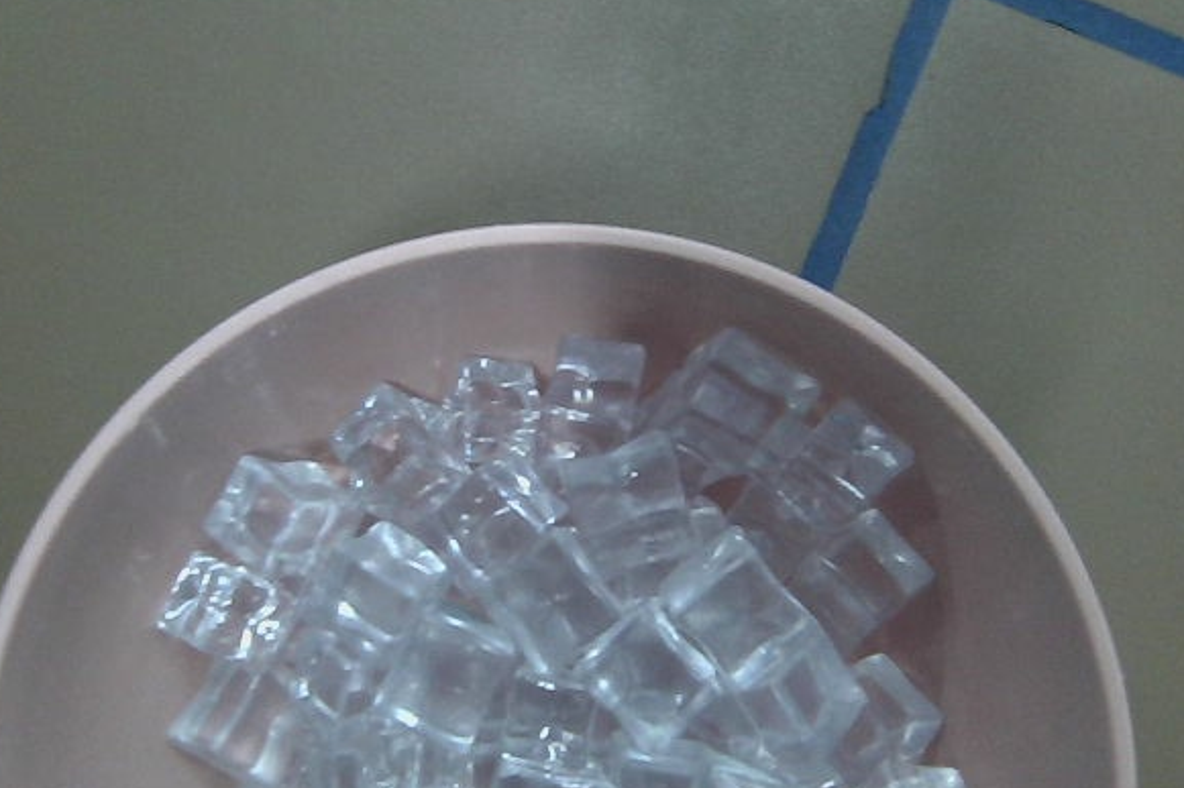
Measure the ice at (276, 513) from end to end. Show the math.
Real span ≈ 2.7 cm
Opposite edges: (235, 555), (323, 467)
Apparent span = √((323 - 235)² + (555 - 467)²) = 124 px
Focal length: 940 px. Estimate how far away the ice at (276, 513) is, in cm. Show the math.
Distance = focal length · real span / apparent span = 940 · 2.7 / 124 = 20.5 cm
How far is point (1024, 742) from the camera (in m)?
0.186
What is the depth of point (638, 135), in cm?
26.0
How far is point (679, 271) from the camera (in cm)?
16.9
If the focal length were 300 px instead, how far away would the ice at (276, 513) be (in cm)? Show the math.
Distance = focal length · real span / apparent span = 300 · 2.7 / 124 = 6.5 cm
